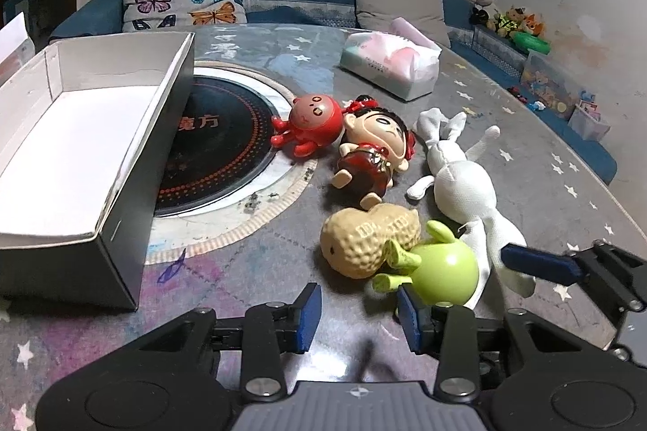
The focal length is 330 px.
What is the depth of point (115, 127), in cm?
25.4
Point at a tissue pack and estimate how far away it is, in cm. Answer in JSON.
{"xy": [390, 62], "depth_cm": 41.0}
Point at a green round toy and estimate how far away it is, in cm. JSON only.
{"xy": [440, 277], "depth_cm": 19.0}
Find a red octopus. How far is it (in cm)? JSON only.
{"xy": [314, 120], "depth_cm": 27.2}
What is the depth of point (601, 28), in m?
1.432
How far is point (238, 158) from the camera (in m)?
0.282
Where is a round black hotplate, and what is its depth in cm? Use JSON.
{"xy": [215, 147], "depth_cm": 28.4}
